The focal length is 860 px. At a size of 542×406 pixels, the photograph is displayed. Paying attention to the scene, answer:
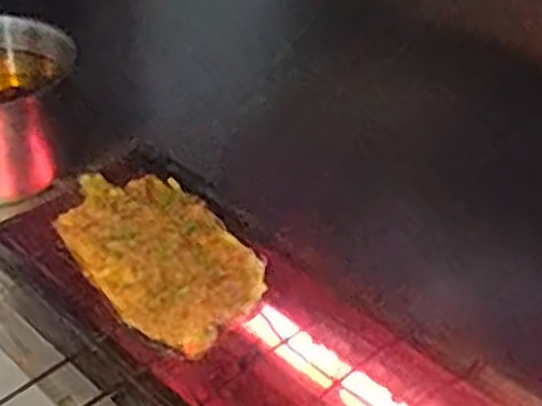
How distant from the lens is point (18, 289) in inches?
29.54

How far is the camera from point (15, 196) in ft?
2.801

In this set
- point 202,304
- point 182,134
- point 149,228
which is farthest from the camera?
point 182,134

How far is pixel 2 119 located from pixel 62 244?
0.139 metres

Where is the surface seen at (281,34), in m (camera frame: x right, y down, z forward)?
(0.016, -0.252, 1.282)

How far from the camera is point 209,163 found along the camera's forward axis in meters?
1.363

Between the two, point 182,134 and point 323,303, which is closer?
point 323,303

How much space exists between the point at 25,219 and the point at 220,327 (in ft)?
0.790

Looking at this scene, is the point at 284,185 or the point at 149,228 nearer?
the point at 149,228

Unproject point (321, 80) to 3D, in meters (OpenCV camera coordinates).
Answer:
(0.077, -0.186, 1.311)

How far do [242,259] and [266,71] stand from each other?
2.050 ft

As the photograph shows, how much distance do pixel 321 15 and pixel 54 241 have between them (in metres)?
0.623

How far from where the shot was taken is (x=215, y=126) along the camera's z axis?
138.7 cm

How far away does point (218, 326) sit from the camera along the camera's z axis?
69.0 cm

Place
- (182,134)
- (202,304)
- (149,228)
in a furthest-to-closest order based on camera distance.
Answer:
(182,134) → (149,228) → (202,304)

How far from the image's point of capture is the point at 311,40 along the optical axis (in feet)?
4.191

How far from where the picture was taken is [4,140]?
2.674 ft

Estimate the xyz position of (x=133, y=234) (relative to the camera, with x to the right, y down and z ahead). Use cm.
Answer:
(-12.2, 2.8, 76.0)

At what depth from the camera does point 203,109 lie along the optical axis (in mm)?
1382

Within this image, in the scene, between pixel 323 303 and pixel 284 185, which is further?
pixel 284 185

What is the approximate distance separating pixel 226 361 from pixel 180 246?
112mm

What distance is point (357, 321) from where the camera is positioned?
78.6cm

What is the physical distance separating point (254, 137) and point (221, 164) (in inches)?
2.68
